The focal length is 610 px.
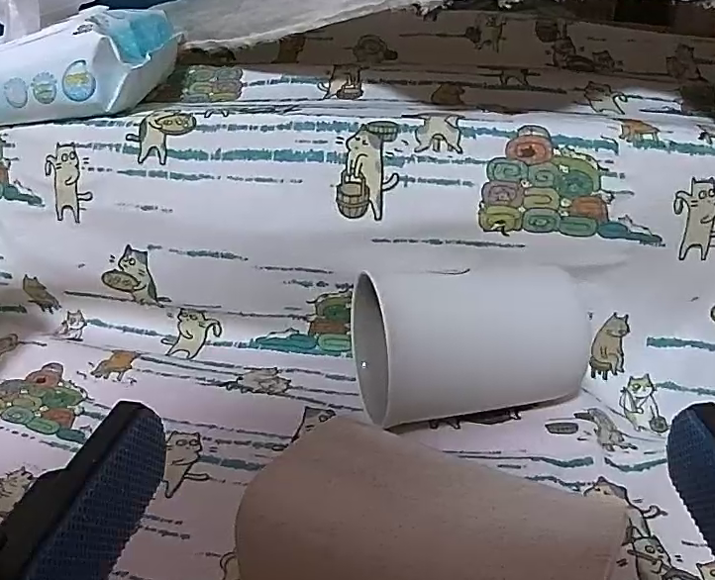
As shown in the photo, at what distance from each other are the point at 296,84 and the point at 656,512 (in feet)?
1.17

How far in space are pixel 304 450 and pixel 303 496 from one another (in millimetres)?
19

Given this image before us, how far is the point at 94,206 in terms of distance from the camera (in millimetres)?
359

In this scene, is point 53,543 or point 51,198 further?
point 51,198

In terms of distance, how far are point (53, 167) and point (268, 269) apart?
162 millimetres

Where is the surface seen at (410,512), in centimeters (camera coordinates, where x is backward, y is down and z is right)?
(-15.9, 6.1, 1.3)

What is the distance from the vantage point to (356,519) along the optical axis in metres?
0.16

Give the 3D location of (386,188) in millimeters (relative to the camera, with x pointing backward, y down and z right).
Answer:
(-329, -55, 16)

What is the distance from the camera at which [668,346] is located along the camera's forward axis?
0.35 m

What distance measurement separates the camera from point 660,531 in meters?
0.22

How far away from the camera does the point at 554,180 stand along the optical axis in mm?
318

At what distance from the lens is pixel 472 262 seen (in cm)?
32.2

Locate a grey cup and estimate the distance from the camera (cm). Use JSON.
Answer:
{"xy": [467, 349], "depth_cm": 28.0}

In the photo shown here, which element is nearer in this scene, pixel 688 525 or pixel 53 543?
pixel 53 543

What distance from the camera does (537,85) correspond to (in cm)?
39.5

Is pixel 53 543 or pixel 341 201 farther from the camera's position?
pixel 341 201

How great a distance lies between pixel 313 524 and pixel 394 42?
0.40 m

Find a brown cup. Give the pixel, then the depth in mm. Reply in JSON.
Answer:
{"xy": [428, 562], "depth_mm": 146}

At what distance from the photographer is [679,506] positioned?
23.3 centimetres
